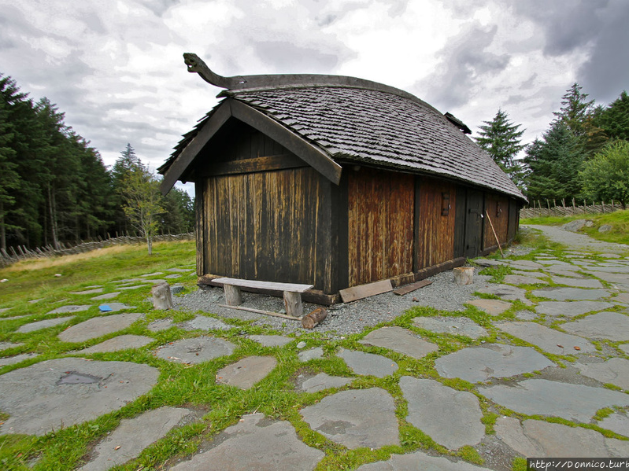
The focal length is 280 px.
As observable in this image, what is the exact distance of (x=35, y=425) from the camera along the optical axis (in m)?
1.98

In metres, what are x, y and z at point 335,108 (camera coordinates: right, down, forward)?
(0.45, -2.70, 5.88)

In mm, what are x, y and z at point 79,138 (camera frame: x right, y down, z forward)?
(-31127, -12816, 36593)

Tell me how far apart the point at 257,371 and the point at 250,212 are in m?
3.18

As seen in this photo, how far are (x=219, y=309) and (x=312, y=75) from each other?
6.11m

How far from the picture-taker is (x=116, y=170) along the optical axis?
44.0 m

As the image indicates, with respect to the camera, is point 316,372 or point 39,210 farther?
point 39,210

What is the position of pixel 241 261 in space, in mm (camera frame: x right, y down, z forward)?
(-1440, 509, 5453)

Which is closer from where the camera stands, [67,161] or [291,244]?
[291,244]

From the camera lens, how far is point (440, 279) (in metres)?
6.25

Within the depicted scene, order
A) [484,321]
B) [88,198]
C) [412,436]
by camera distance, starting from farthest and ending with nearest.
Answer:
[88,198] → [484,321] → [412,436]

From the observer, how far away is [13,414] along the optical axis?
211 centimetres

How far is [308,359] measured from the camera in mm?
2856

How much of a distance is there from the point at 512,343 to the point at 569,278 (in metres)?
4.44

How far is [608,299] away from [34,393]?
298 inches

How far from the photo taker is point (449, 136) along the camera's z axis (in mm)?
9661

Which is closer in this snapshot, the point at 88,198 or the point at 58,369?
the point at 58,369

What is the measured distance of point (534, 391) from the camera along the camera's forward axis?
2.26 meters

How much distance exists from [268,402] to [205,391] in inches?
23.4

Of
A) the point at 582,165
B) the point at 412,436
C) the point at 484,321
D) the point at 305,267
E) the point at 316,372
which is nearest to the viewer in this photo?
the point at 412,436

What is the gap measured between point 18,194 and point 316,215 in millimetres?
29877

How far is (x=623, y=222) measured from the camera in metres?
14.3

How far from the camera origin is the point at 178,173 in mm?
5344
